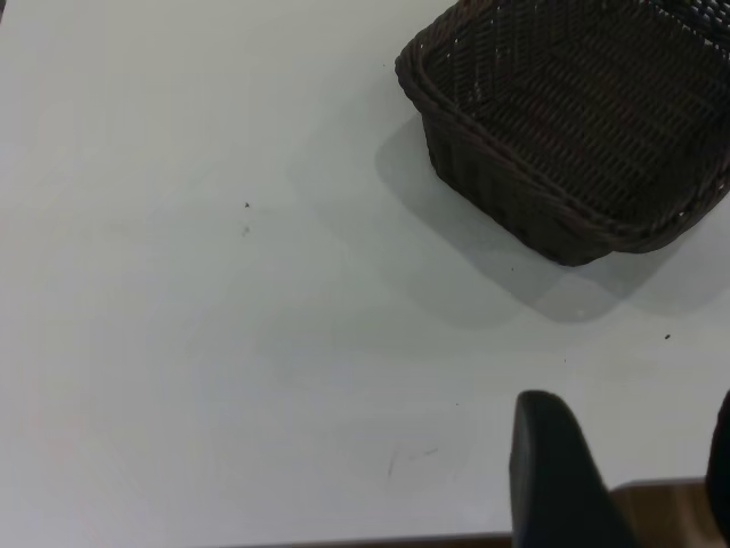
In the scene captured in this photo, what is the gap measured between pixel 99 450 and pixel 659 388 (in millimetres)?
344

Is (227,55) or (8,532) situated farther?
(227,55)

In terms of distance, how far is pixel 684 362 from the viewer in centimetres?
44.6

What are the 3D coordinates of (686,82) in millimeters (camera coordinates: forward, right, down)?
(532, 236, -151)

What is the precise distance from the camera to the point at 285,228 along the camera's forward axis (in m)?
0.49

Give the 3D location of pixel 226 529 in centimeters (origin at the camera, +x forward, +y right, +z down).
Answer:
(40.1, -8.3, 14.1)

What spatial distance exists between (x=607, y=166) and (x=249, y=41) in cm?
29.8

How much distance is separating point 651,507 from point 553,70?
322mm

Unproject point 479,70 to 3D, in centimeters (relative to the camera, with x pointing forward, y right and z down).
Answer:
(49.2, 7.5, -14.9)

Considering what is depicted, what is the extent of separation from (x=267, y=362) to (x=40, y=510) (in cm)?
15.3

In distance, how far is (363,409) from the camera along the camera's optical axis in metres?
0.43

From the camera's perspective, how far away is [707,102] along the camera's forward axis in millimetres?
523

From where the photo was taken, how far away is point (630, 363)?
44.5 centimetres

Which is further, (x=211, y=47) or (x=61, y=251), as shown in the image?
(x=211, y=47)

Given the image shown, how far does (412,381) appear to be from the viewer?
1.442 feet

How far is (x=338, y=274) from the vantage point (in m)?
0.47

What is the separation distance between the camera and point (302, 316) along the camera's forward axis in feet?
1.51

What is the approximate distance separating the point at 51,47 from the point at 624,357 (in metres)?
0.50

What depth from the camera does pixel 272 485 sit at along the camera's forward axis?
0.41m

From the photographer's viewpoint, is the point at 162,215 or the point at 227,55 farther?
the point at 227,55

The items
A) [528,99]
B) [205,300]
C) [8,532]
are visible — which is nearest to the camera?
[8,532]

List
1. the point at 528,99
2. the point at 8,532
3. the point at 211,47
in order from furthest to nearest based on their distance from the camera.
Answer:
the point at 211,47, the point at 528,99, the point at 8,532

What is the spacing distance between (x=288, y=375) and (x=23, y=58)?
13.71 inches
